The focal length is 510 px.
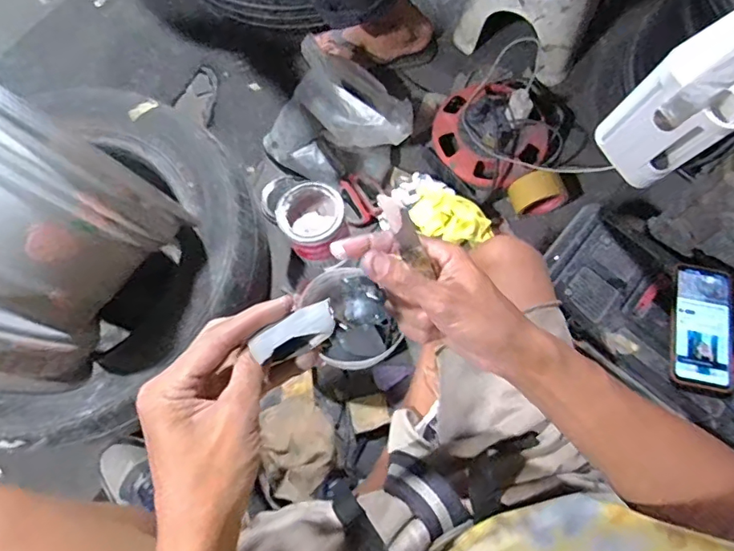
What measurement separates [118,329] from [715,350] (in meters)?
0.903

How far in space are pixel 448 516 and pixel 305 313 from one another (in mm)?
236

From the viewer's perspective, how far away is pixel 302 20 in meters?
0.970

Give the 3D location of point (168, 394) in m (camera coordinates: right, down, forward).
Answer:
(-0.112, 0.067, 0.307)

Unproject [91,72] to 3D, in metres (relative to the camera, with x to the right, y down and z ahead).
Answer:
(-0.595, -0.443, 1.148)

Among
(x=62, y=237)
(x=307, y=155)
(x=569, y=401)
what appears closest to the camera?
(x=569, y=401)

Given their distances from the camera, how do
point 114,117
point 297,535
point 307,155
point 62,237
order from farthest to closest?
point 307,155
point 114,117
point 62,237
point 297,535

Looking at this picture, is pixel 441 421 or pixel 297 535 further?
pixel 441 421

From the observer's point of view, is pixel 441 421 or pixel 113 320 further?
pixel 113 320

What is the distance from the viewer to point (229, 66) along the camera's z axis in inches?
41.46

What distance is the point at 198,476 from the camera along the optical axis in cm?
29.0

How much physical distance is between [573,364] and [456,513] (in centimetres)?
17.4

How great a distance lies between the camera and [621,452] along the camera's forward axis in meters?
0.374

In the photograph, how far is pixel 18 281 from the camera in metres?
0.520

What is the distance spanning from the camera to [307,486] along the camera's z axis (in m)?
0.689

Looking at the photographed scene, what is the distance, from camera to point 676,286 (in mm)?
651

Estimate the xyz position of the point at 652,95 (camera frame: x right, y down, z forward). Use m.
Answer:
(0.298, -0.188, 0.500)

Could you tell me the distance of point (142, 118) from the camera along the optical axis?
0.824 metres

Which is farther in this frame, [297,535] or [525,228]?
[525,228]

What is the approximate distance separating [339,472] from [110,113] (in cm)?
65.6

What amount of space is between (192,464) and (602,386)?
0.927ft

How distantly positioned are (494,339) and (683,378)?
42.0 centimetres

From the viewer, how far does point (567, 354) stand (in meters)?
0.374
